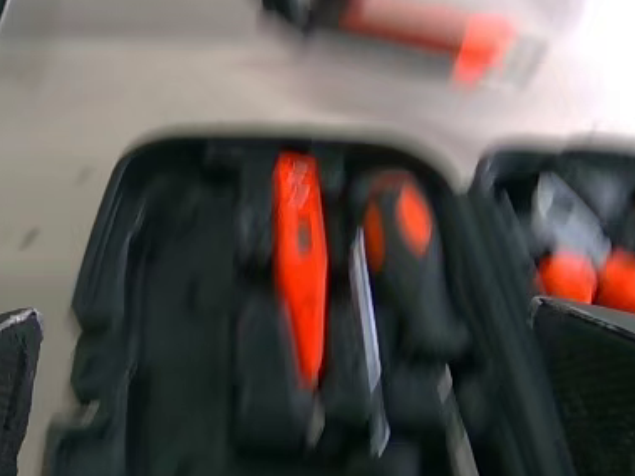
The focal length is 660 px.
Query: For this image, is the camera closer to the spot at column 459, row 54 or not, when compared with the spot at column 138, row 374? Write 1 for yes and 0 for no.
Result: 0
Query: distance from camera to the spot at column 433, row 205 (centimeters)? Leave out the unit.
Result: 27.0
Query: Does the spot at column 51, row 27 appear closer to the camera than the spot at column 510, row 428 in this picture? Write 1 for yes and 0 for no.
Result: 0
